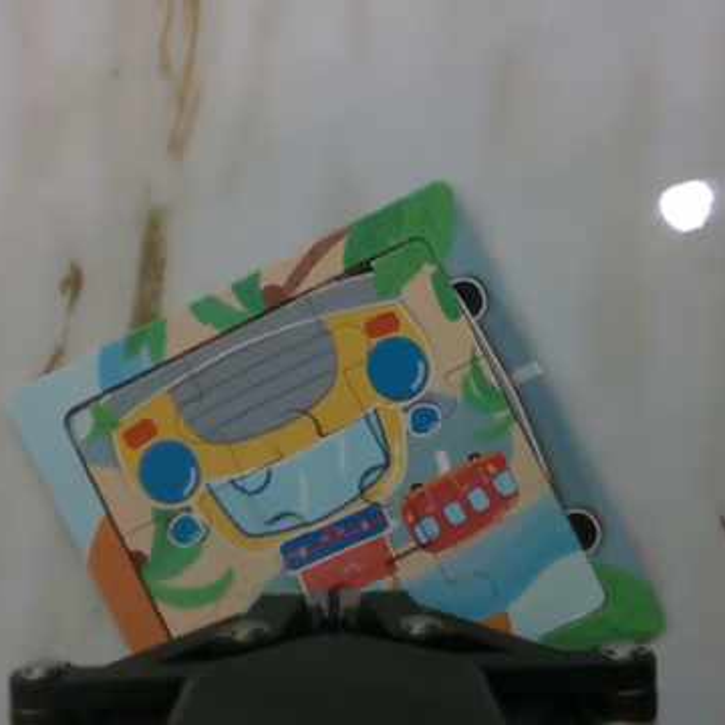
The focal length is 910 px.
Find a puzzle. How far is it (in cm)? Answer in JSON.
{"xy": [293, 446], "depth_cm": 26.6}
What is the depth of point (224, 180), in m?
0.270
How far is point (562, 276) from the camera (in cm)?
26.9
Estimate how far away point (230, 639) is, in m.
0.127
